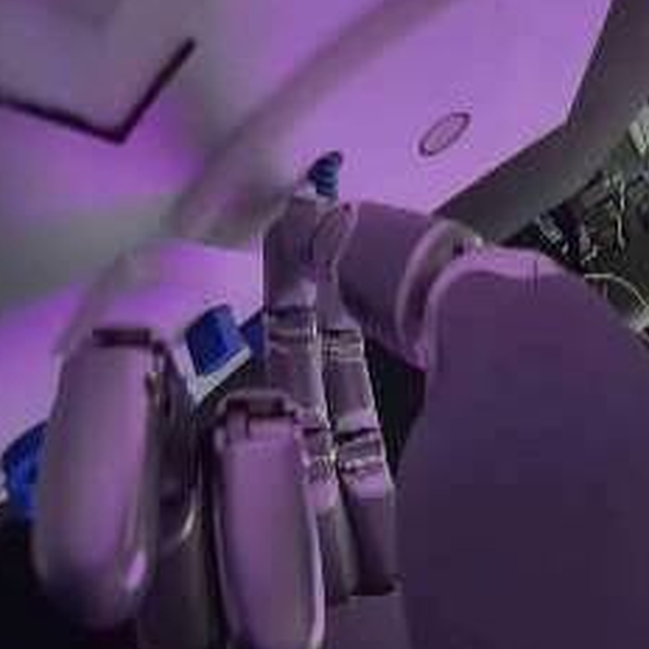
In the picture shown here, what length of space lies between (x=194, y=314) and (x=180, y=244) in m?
0.046

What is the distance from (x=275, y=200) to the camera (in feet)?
0.396

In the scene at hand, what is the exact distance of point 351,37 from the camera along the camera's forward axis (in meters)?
0.082

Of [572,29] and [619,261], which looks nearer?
[572,29]

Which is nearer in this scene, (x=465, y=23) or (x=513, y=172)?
(x=465, y=23)

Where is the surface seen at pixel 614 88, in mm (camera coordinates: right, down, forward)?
(180, -133, 182)

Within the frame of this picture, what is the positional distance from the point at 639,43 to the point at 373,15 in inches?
6.89

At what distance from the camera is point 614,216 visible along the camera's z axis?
1.174m

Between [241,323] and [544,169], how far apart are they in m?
0.275

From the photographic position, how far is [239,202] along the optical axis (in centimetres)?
11.2

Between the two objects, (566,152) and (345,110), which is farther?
(566,152)

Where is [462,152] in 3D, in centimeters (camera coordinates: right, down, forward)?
(6.3, -6.8, 16.7)

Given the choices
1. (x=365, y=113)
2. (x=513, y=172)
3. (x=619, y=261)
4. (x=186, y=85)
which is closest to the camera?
(x=186, y=85)

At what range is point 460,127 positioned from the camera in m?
0.140

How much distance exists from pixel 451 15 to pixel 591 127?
0.248 m

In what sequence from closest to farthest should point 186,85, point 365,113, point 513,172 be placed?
point 186,85, point 365,113, point 513,172

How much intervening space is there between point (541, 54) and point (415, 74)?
6.6cm

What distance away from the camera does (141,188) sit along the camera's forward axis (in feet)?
0.302

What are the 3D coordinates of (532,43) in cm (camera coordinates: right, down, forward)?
(6.9, -8.4, 10.8)

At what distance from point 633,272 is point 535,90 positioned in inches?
57.45

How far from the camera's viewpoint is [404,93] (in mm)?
103

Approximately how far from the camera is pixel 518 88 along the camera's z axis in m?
0.134

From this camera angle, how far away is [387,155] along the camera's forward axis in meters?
0.132
